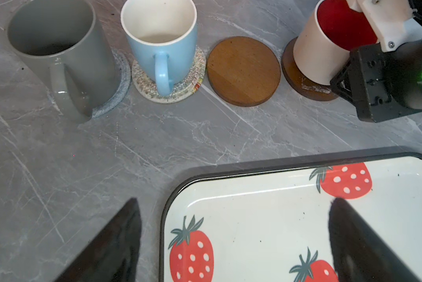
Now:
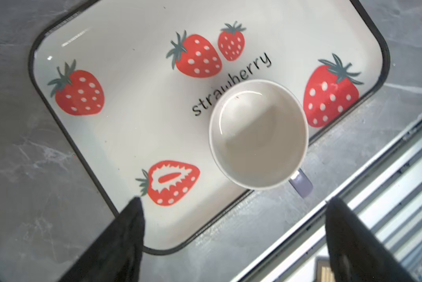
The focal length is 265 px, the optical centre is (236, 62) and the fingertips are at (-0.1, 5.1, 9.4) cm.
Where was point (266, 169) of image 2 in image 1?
out of view
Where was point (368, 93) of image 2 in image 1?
out of view
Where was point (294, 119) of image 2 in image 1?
out of view
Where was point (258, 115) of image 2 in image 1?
out of view
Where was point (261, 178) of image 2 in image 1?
out of view
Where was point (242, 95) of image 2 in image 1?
out of view
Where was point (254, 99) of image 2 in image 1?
out of view
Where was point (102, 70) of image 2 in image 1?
[222, 247]
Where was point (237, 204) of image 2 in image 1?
out of view
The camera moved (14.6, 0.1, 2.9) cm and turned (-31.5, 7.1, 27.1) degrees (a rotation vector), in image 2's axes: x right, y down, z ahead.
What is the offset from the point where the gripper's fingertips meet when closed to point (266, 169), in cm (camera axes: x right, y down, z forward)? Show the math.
In image 1: out of view, so can't triangulate
Depth by eye ≈ 25.2 cm
Right of the camera ≈ 2.9 cm
Down from the camera ≈ 9.5 cm
From the fingertips = (right, down, depth) - fingertips = (2.9, 9.5, 25.2) - (-0.1, 5.1, 9.4) = (3.0, 4.4, 15.8) cm
If I closed now, would that point be between the fingertips? no
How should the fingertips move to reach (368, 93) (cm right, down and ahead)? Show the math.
In image 1: out of view, so can't triangulate
Depth by eye ≈ 31.1 cm
Right of the camera ≈ 15.5 cm
Down from the camera ≈ 3.3 cm
From the fingertips = (right, down, depth) - fingertips = (15.5, 3.3, 31.1) - (-0.1, 5.1, 9.4) = (15.6, -1.8, 21.7) cm
If I closed now, would that point be between the fingertips? no
